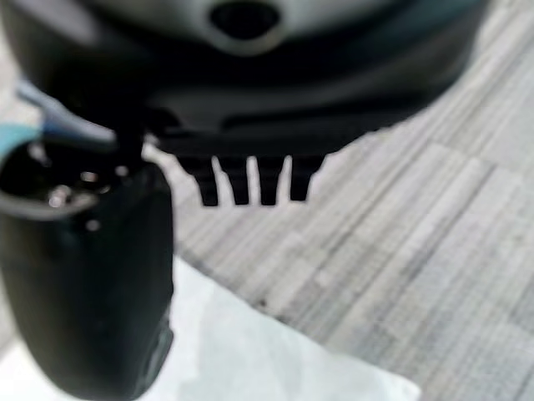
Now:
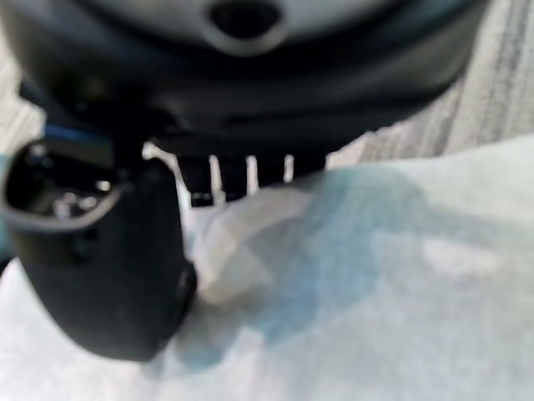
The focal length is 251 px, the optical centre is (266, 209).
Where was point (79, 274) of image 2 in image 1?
on the gripper
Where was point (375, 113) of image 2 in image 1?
on the gripper
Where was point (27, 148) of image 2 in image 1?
on the gripper
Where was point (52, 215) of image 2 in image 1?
on the gripper
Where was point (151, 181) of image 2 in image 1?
on the gripper
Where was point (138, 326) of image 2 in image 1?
on the gripper
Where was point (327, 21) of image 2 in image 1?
on the gripper
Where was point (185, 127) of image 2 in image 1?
on the gripper
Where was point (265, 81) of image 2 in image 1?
on the gripper
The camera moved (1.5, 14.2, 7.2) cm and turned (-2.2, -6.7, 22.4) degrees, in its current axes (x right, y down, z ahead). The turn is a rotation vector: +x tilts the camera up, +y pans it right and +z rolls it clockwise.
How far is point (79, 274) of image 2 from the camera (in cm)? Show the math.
In image 1: it moves with the camera, so can't triangulate
Depth by eye ≈ 5.6 cm
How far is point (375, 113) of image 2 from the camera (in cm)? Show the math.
In image 1: it moves with the camera, so can't triangulate
Depth by eye ≈ 6.1 cm
